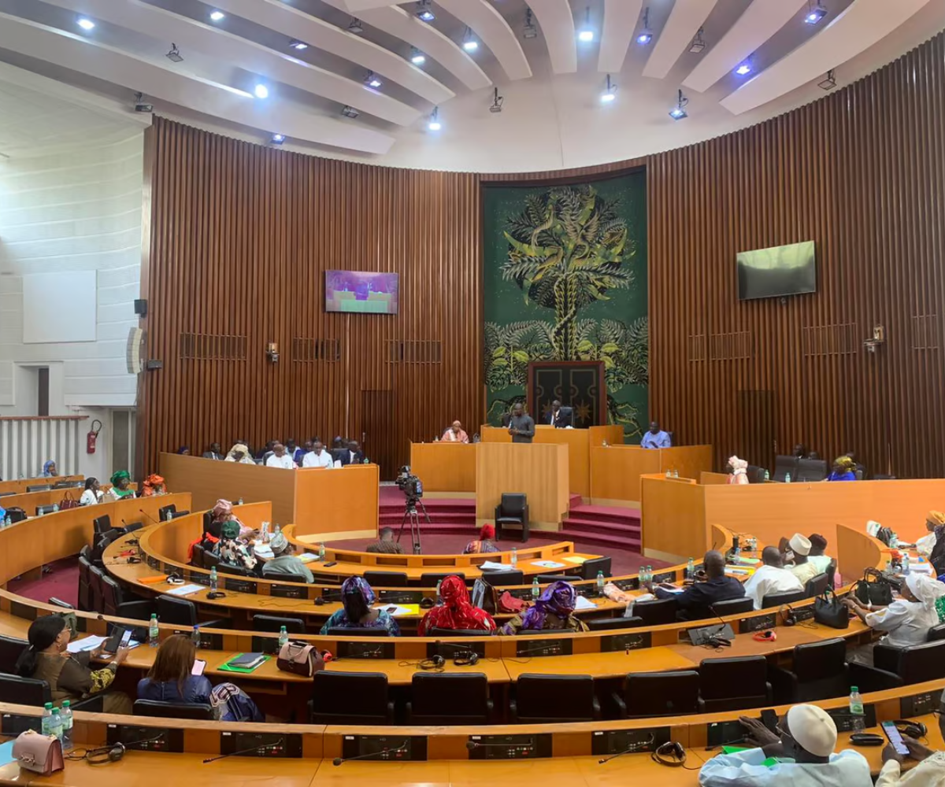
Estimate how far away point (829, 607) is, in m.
4.555
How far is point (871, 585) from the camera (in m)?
4.701
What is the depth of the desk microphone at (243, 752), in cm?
286.7
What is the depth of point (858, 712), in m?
2.979
